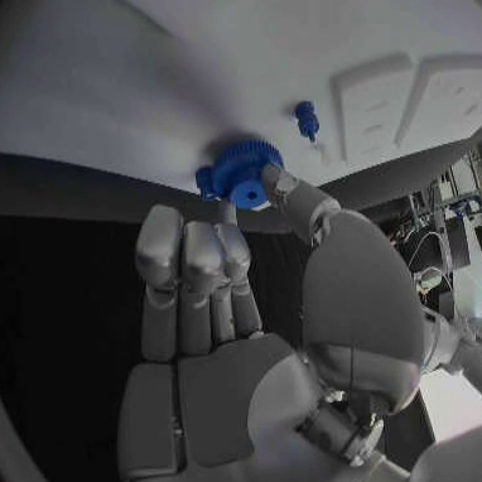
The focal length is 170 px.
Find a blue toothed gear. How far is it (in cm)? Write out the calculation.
Location: (234, 176)
Opposite edges: (222, 151), (261, 203)
Size in the image = √((261 - 222)² + (203 - 151)²) = 65 px
Real size ≈ 4.7 cm
Distance from the camera = focal length × real size / size in the image = 170 × 4.7 / 65 = 12.3 cm
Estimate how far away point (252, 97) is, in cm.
8.7
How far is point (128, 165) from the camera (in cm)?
10.4
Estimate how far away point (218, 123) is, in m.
0.10
